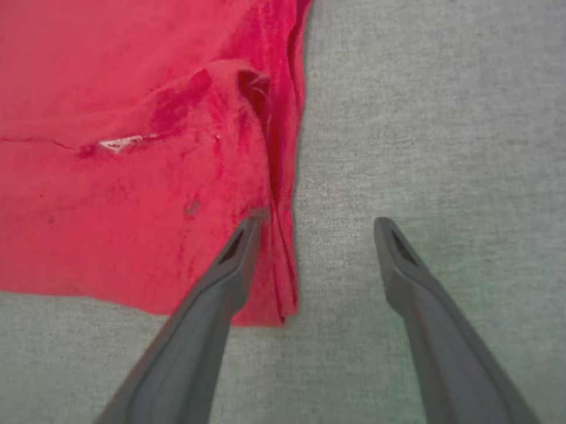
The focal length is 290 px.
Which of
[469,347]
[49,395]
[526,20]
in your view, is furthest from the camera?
[49,395]

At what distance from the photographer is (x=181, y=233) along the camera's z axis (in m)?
0.13

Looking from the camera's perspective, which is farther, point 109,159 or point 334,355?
point 109,159

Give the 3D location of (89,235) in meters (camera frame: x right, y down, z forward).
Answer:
(-0.090, 0.011, 0.143)

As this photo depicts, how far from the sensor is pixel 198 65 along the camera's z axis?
5.27 inches

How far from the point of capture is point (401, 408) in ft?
0.33

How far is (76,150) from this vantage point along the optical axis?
5.85 inches

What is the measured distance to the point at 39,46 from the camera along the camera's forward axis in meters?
0.17

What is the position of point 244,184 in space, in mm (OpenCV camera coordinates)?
(-16, -12, 123)

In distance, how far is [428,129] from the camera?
109 millimetres

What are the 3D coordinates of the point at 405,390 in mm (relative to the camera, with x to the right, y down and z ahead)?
(45, 66, 101)

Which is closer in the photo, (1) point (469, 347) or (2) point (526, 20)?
(1) point (469, 347)

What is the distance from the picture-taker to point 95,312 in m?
0.14

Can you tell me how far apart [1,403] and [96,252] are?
10.0cm

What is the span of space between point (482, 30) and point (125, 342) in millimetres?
206

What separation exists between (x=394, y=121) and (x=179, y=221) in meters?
0.10

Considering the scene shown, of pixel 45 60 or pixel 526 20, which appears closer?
pixel 526 20

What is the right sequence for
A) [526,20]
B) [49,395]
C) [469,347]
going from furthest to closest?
1. [49,395]
2. [526,20]
3. [469,347]

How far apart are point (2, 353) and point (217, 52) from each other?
7.22 inches

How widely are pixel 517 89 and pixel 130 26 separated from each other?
0.19 m

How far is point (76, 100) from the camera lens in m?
0.15

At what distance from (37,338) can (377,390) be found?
159 millimetres

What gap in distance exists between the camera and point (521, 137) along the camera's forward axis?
0.10 metres
